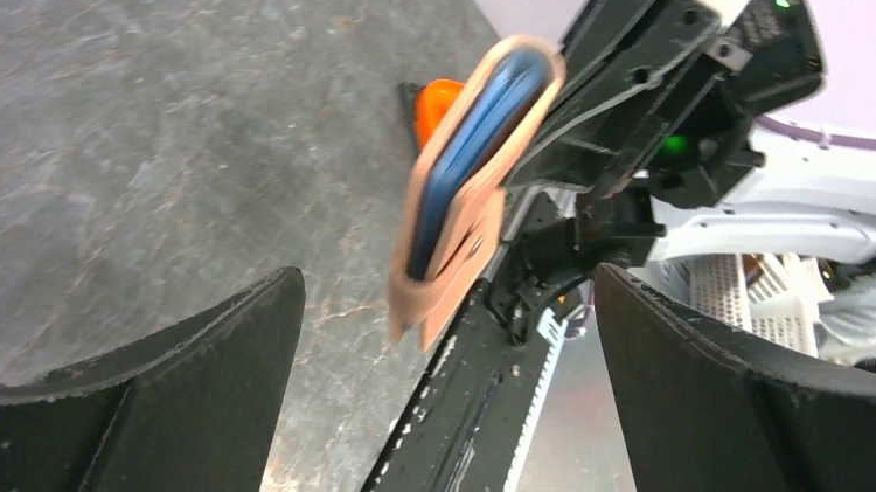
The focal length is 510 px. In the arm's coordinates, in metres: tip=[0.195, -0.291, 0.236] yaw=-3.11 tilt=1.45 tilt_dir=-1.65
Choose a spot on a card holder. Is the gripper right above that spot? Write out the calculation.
Card holder: pixel (477, 144)
Spot straight below the gripper: (439, 279)
Error right in the image: about -0.014 m, ignoring height (the point only appears right of the landing spot because of the viewpoint)
Error up in the image: about 0.024 m
Image right, in the arm's axes = (cos(yaw), sin(yaw)) = (cos(-3.11), sin(-3.11)) = (-1.000, -0.032)
Image up, in the arm's axes = (-sin(yaw), cos(yaw)) = (0.032, -1.000)
Move = error right * image right + error up * image up = -0.014 * (-1.000, -0.032) + 0.024 * (0.032, -1.000) = (0.015, -0.024) m
Goal = tip + move = (0.195, -0.291) + (0.015, -0.024) = (0.210, -0.315) m
Distance to move = sqrt(0.015^2 + (-0.024)^2) = 0.028 m
Lined up (within 0.02 m)? 0.028 >= 0.02, so no
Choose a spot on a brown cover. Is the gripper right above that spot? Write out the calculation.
Brown cover: pixel (425, 299)
Spot straight below the gripper: (439, 279)
Error right in the image: about 0.002 m
Error up in the image: about -0.004 m
Image right, in the arm's axes = (cos(yaw), sin(yaw)) = (cos(-3.11), sin(-3.11)) = (-1.000, -0.032)
Image up, in the arm's axes = (-sin(yaw), cos(yaw)) = (0.032, -1.000)
Move = error right * image right + error up * image up = 0.002 * (-1.000, -0.032) + (-0.004) * (0.032, -1.000) = (-0.002, 0.004) m
Goal = tip + move = (0.195, -0.291) + (-0.002, 0.004) = (0.193, -0.287) m
Distance to move = sqrt((-0.002)^2 + 0.004^2) = 0.004 m
Lined up (within 0.02 m)? 0.004 < 0.02, so yes
